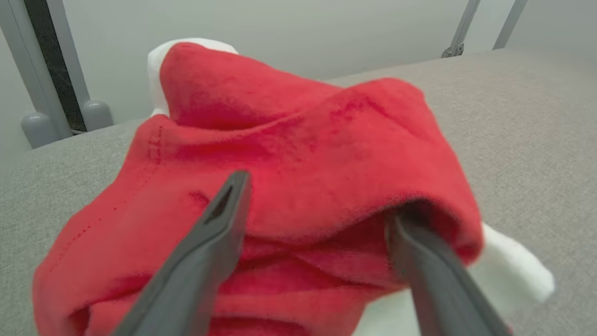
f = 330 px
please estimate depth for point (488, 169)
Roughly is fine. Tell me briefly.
The camera sees point (488, 169) at a depth of 29 cm.
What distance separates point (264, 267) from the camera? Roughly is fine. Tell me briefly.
The range from the camera to point (264, 267) is 11 cm.
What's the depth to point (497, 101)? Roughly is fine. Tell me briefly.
The scene depth at point (497, 101) is 41 cm.
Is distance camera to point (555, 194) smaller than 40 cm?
yes
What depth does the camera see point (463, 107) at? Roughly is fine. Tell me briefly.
From the lens, point (463, 107) is about 39 cm away.
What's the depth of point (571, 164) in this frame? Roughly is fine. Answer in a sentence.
From the viewpoint of this photo, point (571, 164) is 31 cm away.
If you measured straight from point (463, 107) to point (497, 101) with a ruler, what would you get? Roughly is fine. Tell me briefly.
Going straight from point (463, 107) to point (497, 101) covers 6 cm.
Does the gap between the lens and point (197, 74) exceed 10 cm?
yes
